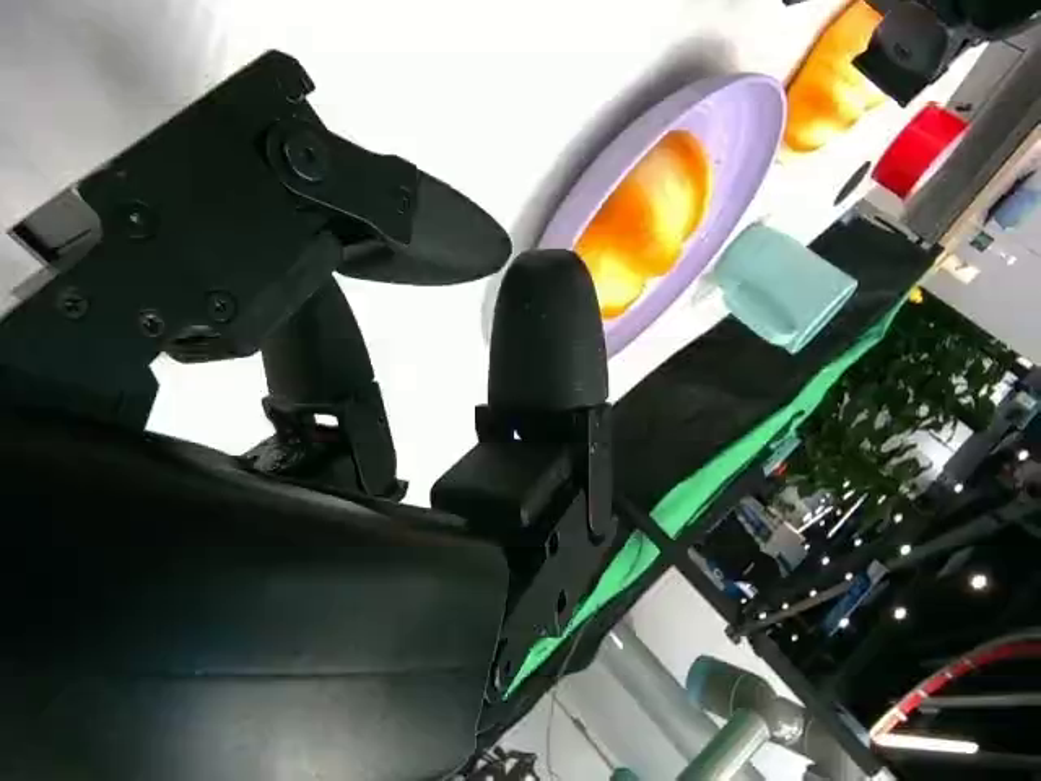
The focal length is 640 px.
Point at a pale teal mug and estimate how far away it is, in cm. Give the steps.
Position in the image: (784, 285)
Opposite edges: (748, 327), (806, 247)
Apparent size = √((806 − 748)² + (327 − 247)²) = 99 px
Real size ≈ 8.2 cm
Depth = focal length × real size / apparent size = 640 × 8.2 / 99 = 53.0 cm
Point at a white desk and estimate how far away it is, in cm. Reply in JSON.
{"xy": [439, 98], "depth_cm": 19.6}
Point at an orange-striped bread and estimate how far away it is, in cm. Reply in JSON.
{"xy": [643, 220], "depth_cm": 27.3}
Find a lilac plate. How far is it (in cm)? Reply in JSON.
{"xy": [740, 122], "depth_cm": 34.7}
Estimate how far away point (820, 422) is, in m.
3.987
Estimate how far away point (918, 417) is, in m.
3.610
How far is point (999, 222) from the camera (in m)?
2.102
